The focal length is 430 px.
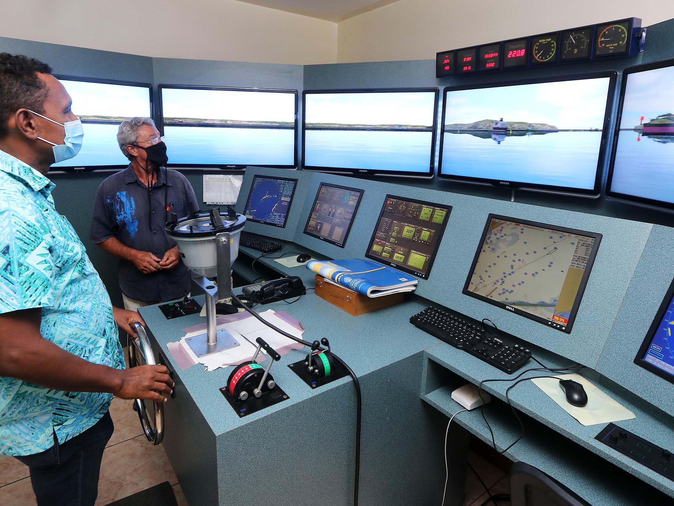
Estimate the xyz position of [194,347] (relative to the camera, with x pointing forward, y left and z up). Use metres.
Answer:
(1.53, 0.49, -0.33)

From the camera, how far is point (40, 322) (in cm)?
107

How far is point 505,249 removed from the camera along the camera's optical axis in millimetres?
1619

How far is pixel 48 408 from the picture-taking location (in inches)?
47.1

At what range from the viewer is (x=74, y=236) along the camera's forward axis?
1.26 meters

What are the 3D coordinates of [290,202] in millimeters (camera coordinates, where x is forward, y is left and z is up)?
(2959, 312, 339)

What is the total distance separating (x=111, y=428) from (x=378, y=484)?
35.7 inches

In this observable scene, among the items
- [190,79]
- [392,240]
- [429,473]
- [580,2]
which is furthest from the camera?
[190,79]

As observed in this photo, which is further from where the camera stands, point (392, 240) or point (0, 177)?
point (392, 240)

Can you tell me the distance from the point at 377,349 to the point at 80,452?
947 millimetres

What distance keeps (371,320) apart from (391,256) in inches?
15.6

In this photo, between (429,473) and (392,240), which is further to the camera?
(392,240)

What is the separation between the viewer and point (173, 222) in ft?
4.84

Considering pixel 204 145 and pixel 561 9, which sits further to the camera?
pixel 204 145

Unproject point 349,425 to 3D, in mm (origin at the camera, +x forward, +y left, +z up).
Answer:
(1393, -44, -552)

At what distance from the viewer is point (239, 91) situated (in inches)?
141

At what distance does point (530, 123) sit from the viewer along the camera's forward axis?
7.99 feet

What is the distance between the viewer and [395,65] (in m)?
3.27

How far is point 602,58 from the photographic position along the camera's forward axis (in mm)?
2105

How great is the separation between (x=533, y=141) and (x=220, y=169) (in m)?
2.47

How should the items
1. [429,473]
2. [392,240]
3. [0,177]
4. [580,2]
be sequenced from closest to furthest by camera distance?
[0,177]
[429,473]
[392,240]
[580,2]

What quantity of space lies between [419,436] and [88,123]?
122 inches

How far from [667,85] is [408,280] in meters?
1.34
